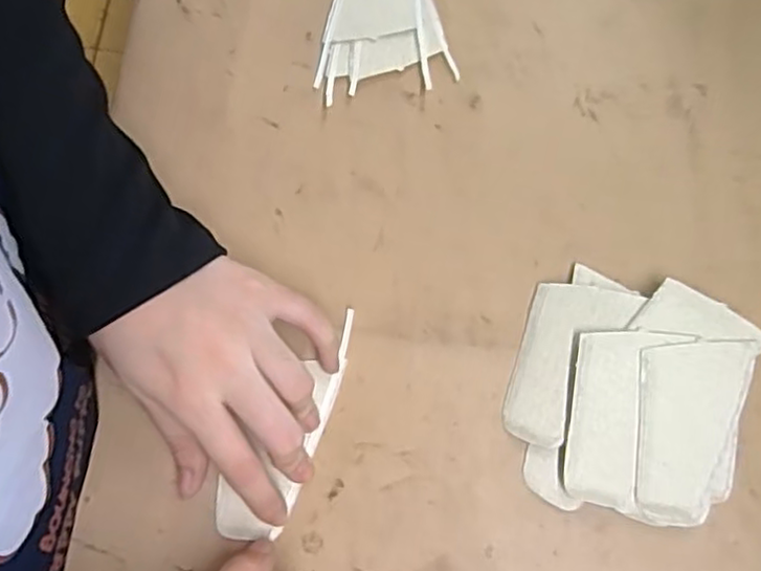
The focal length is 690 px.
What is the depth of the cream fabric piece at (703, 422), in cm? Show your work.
Endpoints: (699, 341), (691, 525)
Actual size: about 9.0 cm
Apparent size = sqrt((699 - 691)^2 + (525 - 341)^2) = 184 px
Distance from the camera = focal length * actual size / apparent size = 690 * 9.0 / 184 = 33.8 cm
